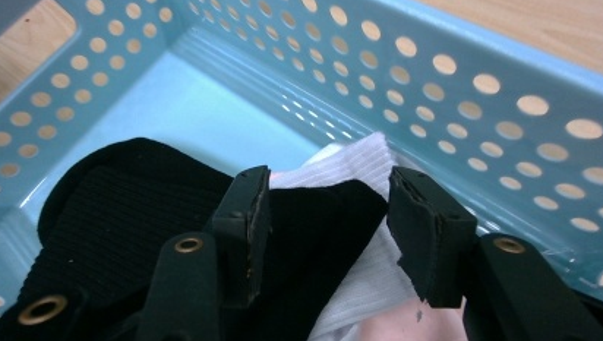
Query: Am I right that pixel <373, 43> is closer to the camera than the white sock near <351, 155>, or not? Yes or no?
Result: yes
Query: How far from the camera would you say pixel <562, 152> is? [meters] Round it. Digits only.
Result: 0.11
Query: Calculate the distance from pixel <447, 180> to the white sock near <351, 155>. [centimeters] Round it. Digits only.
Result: 5
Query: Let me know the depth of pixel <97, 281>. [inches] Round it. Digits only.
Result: 5
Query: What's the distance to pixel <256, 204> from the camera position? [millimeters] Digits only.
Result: 80
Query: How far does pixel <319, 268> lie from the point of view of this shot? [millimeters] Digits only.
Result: 126
